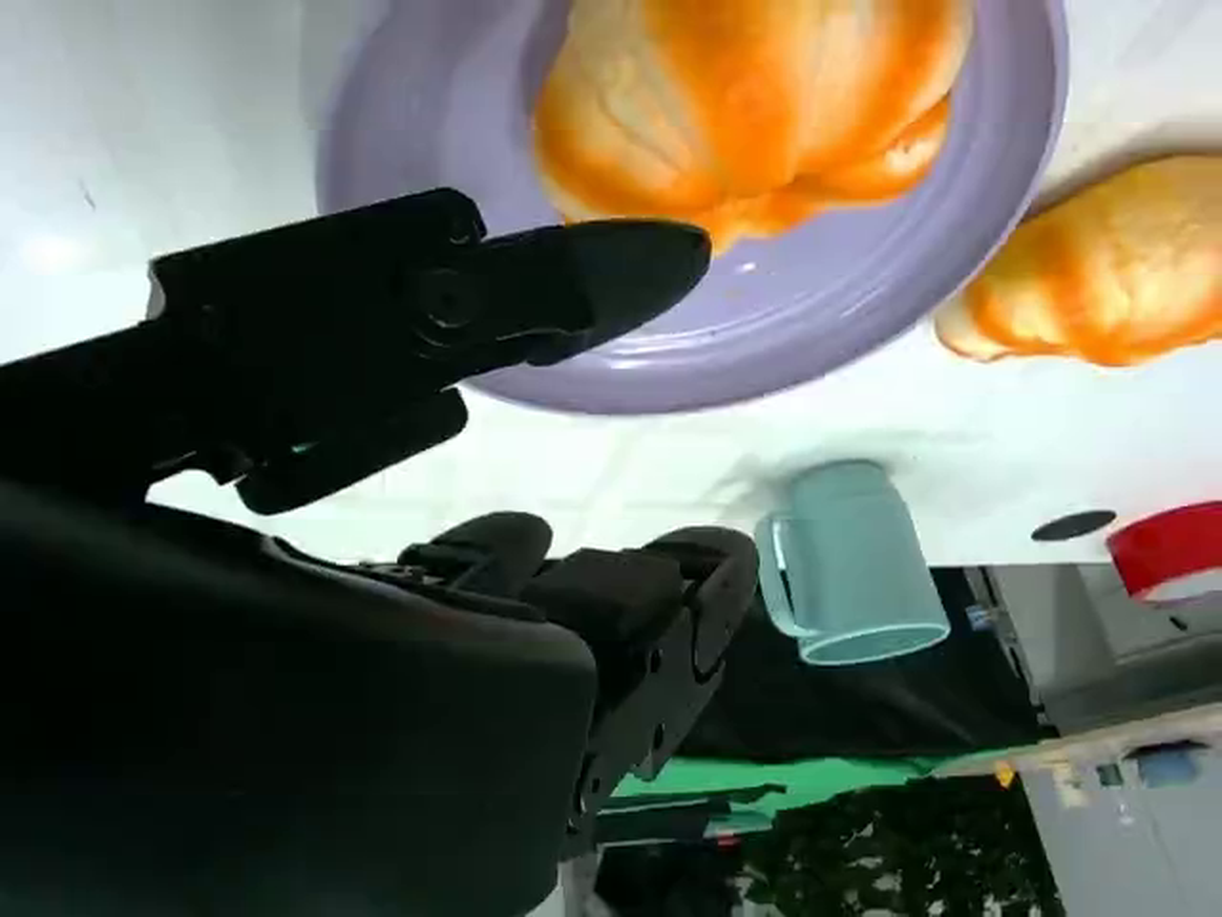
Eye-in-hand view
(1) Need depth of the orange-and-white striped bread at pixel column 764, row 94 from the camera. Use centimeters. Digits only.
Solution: 14.2
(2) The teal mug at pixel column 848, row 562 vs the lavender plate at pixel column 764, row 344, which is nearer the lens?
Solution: lavender plate
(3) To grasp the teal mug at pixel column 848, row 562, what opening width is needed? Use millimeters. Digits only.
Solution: 88
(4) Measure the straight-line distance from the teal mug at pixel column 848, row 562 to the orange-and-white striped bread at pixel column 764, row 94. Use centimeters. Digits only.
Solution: 28.0
